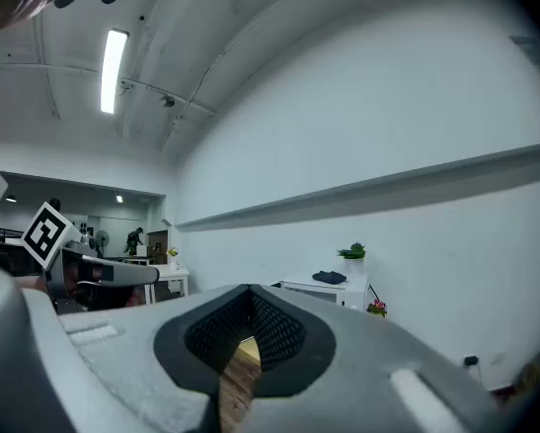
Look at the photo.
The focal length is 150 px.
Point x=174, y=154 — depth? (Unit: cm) 286 centimetres
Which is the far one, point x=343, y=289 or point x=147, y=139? point x=147, y=139
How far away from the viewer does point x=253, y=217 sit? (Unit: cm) 143 centimetres
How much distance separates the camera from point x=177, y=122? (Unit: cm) 194 centimetres
